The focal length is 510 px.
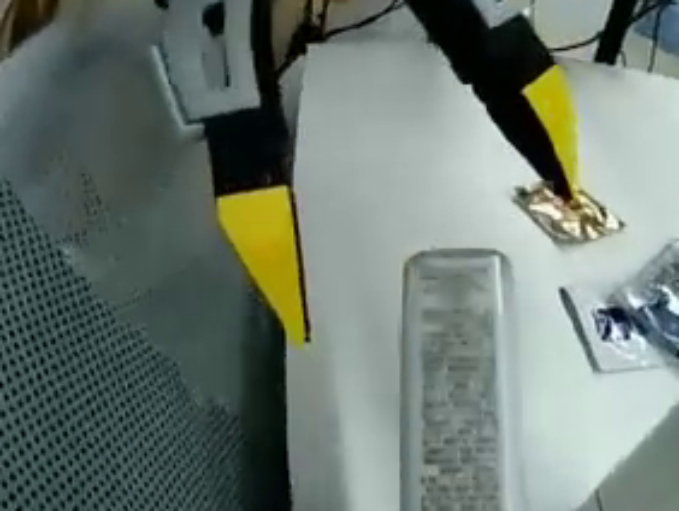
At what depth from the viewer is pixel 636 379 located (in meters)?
0.228

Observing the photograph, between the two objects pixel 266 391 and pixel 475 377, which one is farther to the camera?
pixel 266 391

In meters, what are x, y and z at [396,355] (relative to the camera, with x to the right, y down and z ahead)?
(0.028, 0.049, 0.246)

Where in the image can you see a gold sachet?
(567, 213)

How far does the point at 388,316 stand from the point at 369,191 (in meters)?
0.107

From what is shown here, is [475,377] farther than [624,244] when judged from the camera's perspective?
No

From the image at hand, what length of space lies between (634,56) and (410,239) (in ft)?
9.628

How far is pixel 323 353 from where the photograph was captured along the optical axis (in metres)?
0.248

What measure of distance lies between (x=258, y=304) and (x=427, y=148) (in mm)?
182

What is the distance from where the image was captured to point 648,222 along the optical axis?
0.321 meters

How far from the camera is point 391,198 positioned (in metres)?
0.334

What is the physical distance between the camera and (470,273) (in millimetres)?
124

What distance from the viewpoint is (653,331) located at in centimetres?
24.6

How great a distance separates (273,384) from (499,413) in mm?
169

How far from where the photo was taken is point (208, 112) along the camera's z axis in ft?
0.426

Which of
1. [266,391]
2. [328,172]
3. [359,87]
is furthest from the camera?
[359,87]

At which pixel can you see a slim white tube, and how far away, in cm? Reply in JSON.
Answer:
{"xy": [458, 427], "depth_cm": 10.5}

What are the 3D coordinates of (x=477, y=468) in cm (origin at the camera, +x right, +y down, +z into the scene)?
(2.9, 4.6, 9.9)

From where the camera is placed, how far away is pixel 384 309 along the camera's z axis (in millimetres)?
267
